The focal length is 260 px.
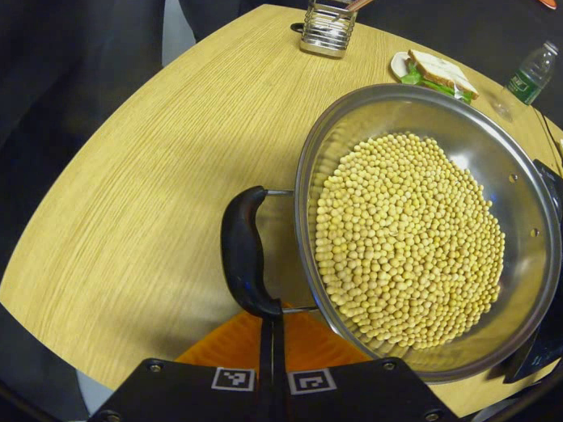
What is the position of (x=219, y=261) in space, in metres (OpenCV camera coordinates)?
(-0.046, 0.045, 0.188)

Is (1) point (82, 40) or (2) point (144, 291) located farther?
(1) point (82, 40)

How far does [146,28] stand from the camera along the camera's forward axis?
1.347ft

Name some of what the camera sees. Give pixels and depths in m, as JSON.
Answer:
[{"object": "steel pot", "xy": [483, 155], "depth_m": 0.214}]

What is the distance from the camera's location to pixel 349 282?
0.578ft

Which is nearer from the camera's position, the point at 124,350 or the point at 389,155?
the point at 124,350

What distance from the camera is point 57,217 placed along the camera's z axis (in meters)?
0.173

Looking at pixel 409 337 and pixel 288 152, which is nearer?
pixel 409 337

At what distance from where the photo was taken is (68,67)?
13.23 inches

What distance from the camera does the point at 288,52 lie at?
12.73 inches

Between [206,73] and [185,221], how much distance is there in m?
0.232

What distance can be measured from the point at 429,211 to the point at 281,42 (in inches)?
14.42

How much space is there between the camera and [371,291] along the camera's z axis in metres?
0.175

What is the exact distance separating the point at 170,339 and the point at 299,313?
0.104 meters

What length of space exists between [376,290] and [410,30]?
693 millimetres

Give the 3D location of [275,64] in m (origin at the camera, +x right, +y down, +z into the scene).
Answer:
(-0.006, -0.232, 0.306)

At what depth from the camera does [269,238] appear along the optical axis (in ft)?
0.660

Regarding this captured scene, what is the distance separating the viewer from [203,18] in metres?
0.481
